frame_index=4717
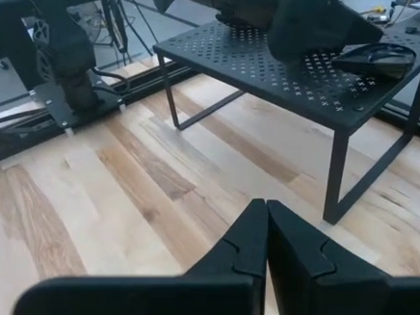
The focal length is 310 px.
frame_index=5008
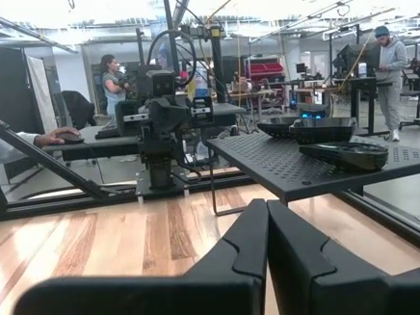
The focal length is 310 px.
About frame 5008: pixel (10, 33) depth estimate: 4.544 meters
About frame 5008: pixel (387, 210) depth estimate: 0.555 meters
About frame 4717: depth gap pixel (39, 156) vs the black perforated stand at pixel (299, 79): 0.219 meters
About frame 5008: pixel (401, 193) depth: 2.574 meters
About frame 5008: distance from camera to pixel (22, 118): 3.279 meters
